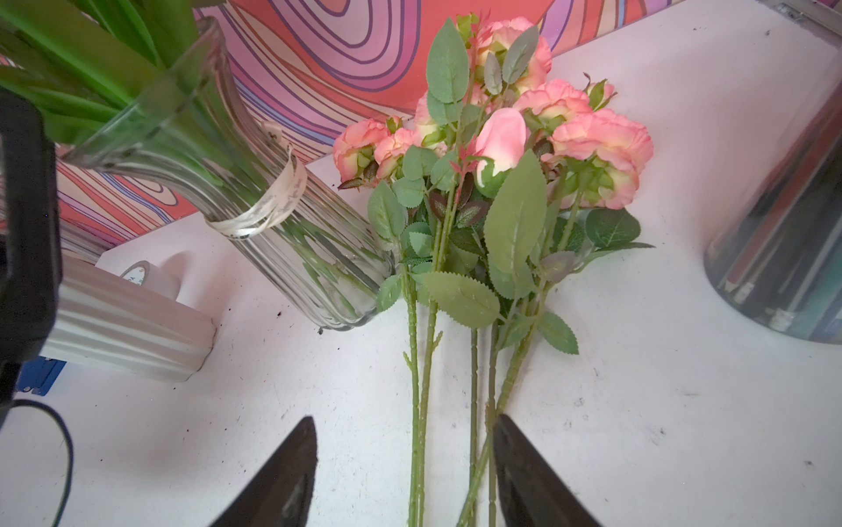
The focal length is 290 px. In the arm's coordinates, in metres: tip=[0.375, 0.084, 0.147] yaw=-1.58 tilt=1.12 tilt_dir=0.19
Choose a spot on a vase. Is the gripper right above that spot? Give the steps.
Vase: at (185, 139)
Going straight down, the gripper lands at: (483, 460)
Error right in the picture ≈ -0.092 m
Error up in the picture ≈ 0.113 m
Picture right, in the arm's axes = (cos(yaw), sin(yaw)) = (cos(-1.58), sin(-1.58)) = (-0.009, -1.000)
Picture up, in the arm's axes = (-sin(yaw), cos(yaw)) = (1.000, -0.009)
Move = error right × picture right + error up × picture up = -0.092 × (-0.009, -1.000) + 0.113 × (1.000, -0.009) = (0.114, 0.091) m
New position = tip + move = (0.375, 0.084) + (0.114, 0.091) = (0.489, 0.175) m
Length of the move = √(0.114² + 0.091²) = 0.146 m
Lined up (within 0.02 m)? 0.146 ≥ 0.02, so no
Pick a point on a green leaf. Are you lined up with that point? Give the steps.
Green leaf: at (460, 295)
Going straight down, the gripper lands at: (483, 460)
Error right in the picture ≈ 0.006 m, ignoring height (the point only appears left of the landing spot because of the viewpoint)
Error up in the picture ≈ 0.088 m
Picture right, in the arm's axes = (cos(yaw), sin(yaw)) = (cos(-1.58), sin(-1.58)) = (-0.009, -1.000)
Picture up, in the arm's axes = (-sin(yaw), cos(yaw)) = (1.000, -0.009)
Move = error right × picture right + error up × picture up = 0.006 × (-0.009, -1.000) + 0.088 × (1.000, -0.009) = (0.088, -0.007) m
New position = tip + move = (0.375, 0.084) + (0.088, -0.007) = (0.463, 0.077) m
Length of the move = √(0.088² + (-0.007)²) = 0.088 m
Lined up (within 0.02 m)? 0.088 ≥ 0.02, so no
